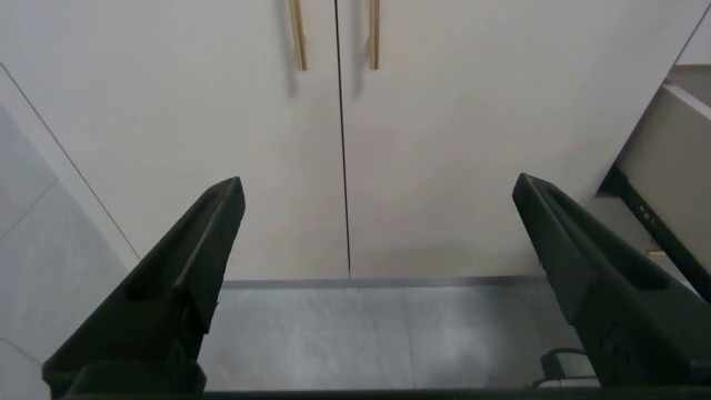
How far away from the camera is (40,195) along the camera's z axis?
0.54 metres

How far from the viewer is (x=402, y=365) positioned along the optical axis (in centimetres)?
77.8

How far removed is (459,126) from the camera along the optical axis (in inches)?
20.34

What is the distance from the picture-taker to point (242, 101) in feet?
1.58

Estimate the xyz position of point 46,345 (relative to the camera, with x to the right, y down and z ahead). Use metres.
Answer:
(-0.465, 0.210, 0.546)

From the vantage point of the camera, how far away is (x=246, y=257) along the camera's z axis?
2.352 ft

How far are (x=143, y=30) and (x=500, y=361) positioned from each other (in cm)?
85.8

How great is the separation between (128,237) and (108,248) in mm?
44

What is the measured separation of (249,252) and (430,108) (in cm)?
43.4

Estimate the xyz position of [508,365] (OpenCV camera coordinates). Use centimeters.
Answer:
(33.0, 34.2, 77.9)

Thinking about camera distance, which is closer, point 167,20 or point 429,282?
point 167,20

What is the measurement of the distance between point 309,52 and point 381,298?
0.62 meters

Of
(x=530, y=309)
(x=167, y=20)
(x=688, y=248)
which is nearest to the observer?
(x=167, y=20)

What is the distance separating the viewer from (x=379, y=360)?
0.78 m

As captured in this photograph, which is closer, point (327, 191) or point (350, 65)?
point (350, 65)

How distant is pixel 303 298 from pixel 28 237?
532 mm

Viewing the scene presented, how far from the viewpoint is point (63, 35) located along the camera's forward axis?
1.373 ft

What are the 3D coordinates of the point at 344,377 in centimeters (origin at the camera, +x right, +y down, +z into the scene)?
(-2.0, 35.7, 75.8)

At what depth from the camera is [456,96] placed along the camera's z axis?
482 millimetres

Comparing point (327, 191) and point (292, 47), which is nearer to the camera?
point (292, 47)

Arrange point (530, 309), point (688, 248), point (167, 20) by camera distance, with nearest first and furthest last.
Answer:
point (167, 20)
point (688, 248)
point (530, 309)

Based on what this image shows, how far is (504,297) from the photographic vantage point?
884mm

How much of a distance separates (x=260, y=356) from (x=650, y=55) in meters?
0.84
